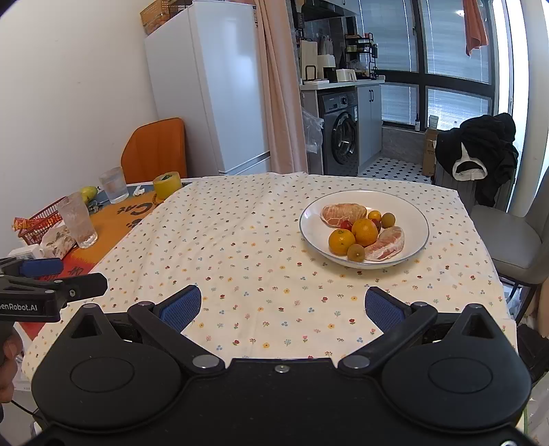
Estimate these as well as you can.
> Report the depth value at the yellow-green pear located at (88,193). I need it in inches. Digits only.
28.7
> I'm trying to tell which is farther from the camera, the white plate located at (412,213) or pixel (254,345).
white plate located at (412,213)
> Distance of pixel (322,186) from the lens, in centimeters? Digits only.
58.8
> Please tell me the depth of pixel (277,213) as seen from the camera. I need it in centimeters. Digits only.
51.0
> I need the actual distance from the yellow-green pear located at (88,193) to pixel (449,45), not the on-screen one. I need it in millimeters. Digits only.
3035
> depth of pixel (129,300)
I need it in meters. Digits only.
0.344
